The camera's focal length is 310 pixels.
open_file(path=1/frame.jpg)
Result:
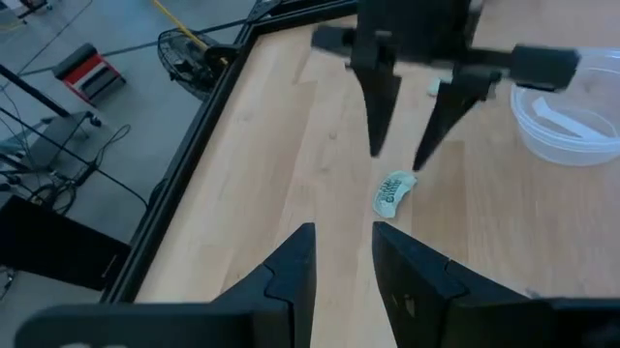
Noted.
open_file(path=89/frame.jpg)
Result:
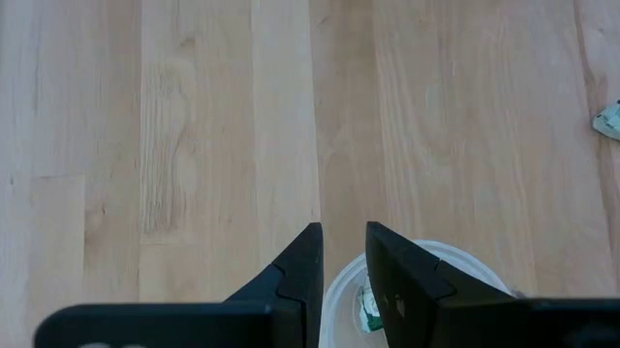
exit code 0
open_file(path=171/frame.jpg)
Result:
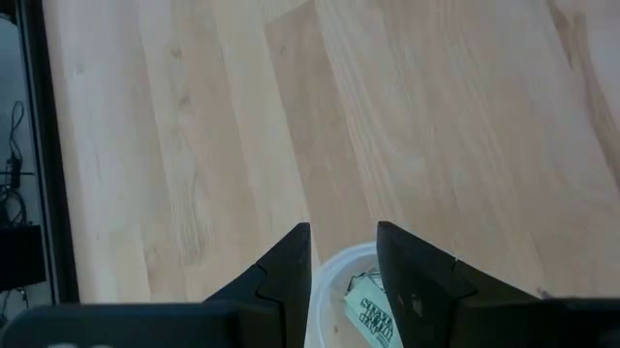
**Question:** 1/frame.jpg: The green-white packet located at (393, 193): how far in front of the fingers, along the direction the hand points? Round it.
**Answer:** about 0.20 m

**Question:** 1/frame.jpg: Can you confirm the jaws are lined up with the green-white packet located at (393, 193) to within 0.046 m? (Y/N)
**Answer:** N

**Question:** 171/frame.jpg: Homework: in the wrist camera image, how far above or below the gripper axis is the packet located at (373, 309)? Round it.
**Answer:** down by 0.10 m

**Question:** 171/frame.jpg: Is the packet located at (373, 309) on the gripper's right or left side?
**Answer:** right

